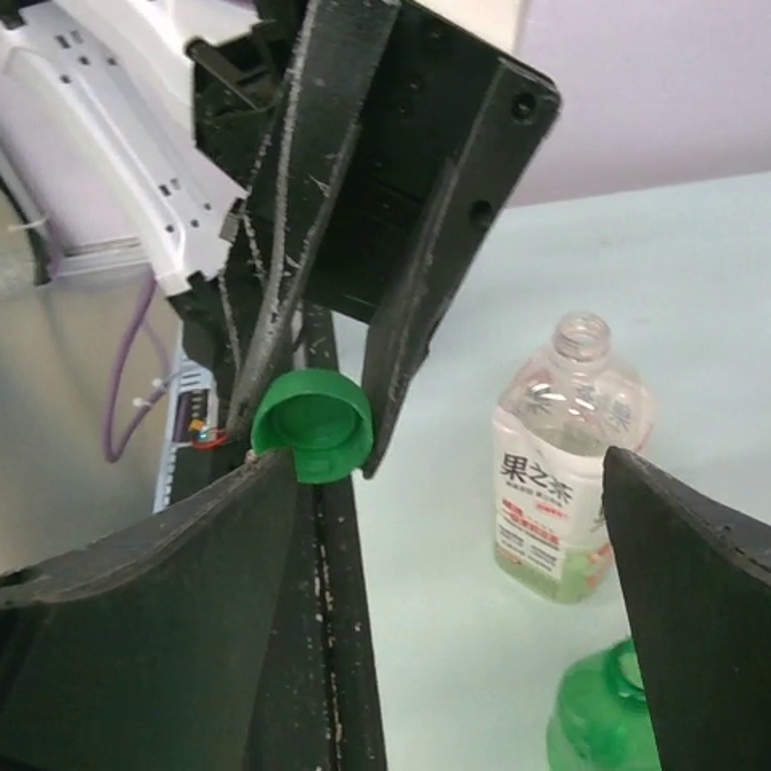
Operator: so is the green cap near (x=314, y=413) left of the tool tip or what
True or false?
Robot: True.
Operator: Please estimate the fingertips' distance from the green bottle. Report lengths in meters. A rough figure will do. Tell me briefly.
Robot: Around 0.20 m, I'd say.
